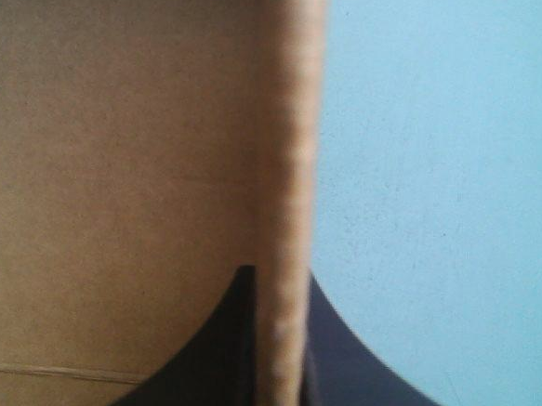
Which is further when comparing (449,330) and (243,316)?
(449,330)

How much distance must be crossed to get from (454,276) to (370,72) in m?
0.214

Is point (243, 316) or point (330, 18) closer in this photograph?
point (243, 316)

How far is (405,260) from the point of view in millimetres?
423

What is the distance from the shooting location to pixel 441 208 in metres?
0.439

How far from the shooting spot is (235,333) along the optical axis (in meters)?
0.087

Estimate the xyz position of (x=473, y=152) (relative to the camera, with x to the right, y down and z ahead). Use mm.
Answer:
(201, -50, 457)

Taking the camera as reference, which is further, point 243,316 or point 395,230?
point 395,230

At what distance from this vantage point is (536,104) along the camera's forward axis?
48.0cm

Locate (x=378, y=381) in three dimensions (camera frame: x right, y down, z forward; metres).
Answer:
(0.017, 0.027, 0.073)

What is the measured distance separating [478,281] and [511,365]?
0.073m

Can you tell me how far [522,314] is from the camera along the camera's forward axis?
0.422 m

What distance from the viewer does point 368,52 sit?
1.545 ft

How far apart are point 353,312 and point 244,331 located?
1.098ft

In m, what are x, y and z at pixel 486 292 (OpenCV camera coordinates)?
(0.194, 0.080, 0.423)

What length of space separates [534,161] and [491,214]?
77 millimetres

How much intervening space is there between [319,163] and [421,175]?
0.100 metres

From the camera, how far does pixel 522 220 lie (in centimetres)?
44.6

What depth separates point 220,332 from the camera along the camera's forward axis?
88 millimetres

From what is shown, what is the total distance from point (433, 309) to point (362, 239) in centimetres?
8.6

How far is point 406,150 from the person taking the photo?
0.450 metres
